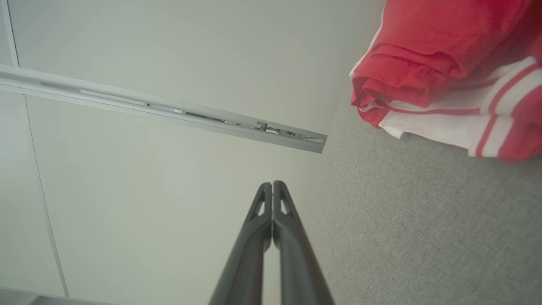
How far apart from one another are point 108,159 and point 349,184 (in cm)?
81.3

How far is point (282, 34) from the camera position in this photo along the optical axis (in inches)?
23.60

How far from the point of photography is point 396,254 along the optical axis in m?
0.18

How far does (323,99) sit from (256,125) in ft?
0.77

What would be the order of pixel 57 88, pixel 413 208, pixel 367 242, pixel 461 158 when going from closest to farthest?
pixel 461 158 → pixel 413 208 → pixel 367 242 → pixel 57 88

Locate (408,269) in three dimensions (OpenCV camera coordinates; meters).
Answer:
(0.109, 0.080, 0.164)

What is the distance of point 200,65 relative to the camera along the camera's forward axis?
2.058 feet

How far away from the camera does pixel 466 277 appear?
4.85 inches

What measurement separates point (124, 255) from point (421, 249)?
1065 mm

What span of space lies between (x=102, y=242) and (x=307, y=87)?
1004mm

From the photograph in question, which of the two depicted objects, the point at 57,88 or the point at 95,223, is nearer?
the point at 57,88

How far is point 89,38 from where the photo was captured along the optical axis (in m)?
0.59

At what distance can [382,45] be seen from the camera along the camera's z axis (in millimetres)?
159

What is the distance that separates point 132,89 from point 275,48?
1.519ft

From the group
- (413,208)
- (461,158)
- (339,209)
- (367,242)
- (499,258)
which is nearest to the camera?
(499,258)

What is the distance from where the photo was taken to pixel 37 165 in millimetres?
720

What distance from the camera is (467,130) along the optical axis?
134mm

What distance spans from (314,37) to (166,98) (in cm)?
49.0

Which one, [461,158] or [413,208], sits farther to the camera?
[413,208]

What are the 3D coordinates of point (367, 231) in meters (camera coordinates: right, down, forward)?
(0.102, 0.066, 0.221)

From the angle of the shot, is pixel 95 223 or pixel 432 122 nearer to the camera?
pixel 432 122

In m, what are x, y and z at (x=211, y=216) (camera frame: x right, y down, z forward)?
(-0.232, 0.181, 0.813)

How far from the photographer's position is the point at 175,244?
85.3cm
